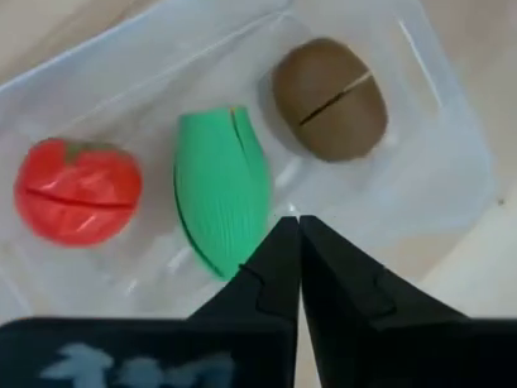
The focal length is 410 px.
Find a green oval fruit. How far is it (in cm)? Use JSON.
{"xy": [220, 162], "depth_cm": 18.3}
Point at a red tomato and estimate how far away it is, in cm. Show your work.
Location: (80, 181)
Endpoints: (14, 187), (138, 200)
Size in pixels = √((138 − 14)² + (200 − 187)²) = 125 px
Actual size ≈ 5.1 cm
Depth = focal length × actual size ÷ size in pixels = 410 × 5.1 ÷ 125 = 16.7 cm
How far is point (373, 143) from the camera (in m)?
0.20
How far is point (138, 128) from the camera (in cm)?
22.0
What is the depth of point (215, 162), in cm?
18.3
